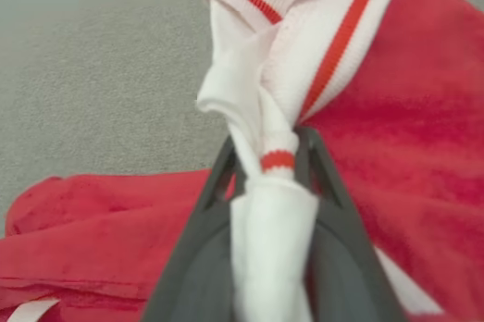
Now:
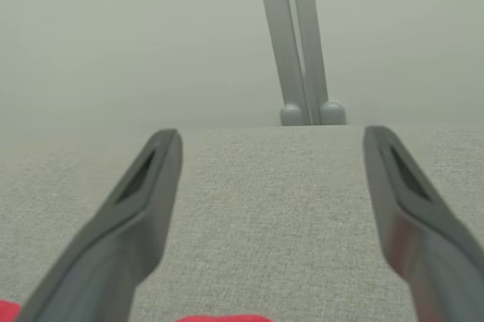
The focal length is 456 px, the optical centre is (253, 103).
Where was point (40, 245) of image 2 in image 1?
[60, 110]
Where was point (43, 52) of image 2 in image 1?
out of view
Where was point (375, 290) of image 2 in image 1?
hidden
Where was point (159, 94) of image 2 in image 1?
out of view
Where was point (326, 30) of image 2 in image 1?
out of view
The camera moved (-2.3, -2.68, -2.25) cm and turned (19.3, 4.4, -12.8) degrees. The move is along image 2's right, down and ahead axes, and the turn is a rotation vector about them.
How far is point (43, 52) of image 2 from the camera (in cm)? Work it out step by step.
Same point in image 1: out of view, so can't triangulate
Depth ≈ 86.6 cm
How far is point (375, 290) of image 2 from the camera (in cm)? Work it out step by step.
Same point in image 1: hidden, so can't triangulate
Depth ≈ 25.8 cm
